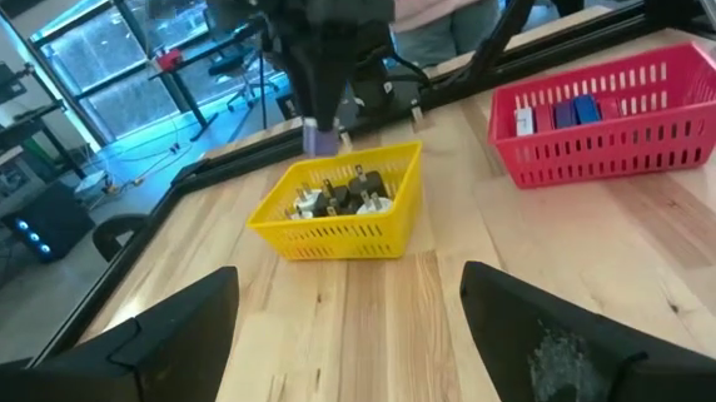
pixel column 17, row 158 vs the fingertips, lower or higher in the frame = higher
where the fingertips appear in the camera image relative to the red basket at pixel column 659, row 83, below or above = below
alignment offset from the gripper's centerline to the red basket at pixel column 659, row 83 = right by 28.3 cm / up by 3.9 cm
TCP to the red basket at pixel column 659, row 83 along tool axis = 26.6 cm
